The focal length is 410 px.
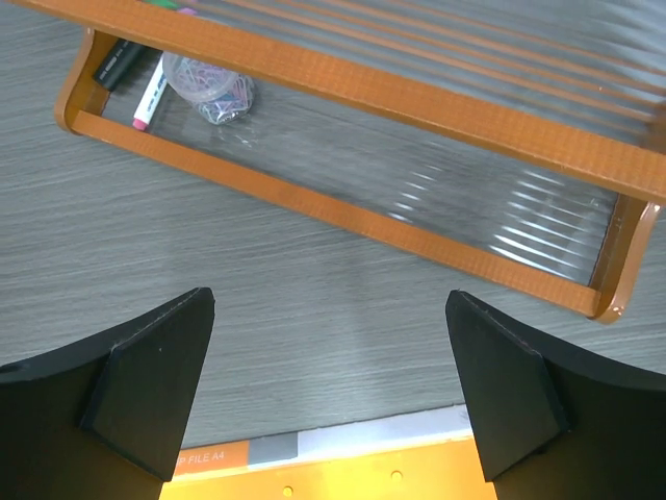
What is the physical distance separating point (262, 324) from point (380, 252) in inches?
4.61

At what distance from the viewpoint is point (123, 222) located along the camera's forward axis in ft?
1.225

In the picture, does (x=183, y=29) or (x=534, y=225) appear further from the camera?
(x=534, y=225)

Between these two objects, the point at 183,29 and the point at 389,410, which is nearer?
the point at 183,29

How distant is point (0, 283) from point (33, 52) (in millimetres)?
233

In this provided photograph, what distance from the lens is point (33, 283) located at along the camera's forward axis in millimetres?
376

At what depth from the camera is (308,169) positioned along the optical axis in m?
0.358

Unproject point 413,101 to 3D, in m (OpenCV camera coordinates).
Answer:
(0.037, -0.070, 0.193)

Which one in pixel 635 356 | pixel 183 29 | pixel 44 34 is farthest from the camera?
pixel 44 34

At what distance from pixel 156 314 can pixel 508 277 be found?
0.266m

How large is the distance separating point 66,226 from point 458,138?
364 mm

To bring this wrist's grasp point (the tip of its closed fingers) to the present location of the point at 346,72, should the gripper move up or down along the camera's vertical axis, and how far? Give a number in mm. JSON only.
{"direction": "up", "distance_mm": 104}

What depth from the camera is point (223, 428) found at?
340 mm

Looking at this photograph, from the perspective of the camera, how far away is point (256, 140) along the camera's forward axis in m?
0.366

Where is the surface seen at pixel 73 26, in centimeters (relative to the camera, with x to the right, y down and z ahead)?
(-26.3, -22.5, 40.7)

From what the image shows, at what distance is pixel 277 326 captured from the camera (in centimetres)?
34.6

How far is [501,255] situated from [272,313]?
0.644ft

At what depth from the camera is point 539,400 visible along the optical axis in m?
0.082

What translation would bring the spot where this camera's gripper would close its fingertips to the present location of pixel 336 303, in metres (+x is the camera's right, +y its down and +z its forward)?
(0.005, 0.027, 0.194)

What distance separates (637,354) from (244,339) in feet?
1.031

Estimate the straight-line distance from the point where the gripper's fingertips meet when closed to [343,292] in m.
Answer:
0.195

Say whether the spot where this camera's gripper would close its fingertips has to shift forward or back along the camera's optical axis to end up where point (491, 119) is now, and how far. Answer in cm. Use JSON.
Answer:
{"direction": "forward", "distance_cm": 3.8}

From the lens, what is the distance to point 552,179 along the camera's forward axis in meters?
0.336

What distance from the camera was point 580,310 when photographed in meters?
0.300

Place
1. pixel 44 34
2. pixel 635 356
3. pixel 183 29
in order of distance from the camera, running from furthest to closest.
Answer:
pixel 44 34 → pixel 635 356 → pixel 183 29

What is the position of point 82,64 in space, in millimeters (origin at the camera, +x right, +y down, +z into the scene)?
(-221, -162, 353)
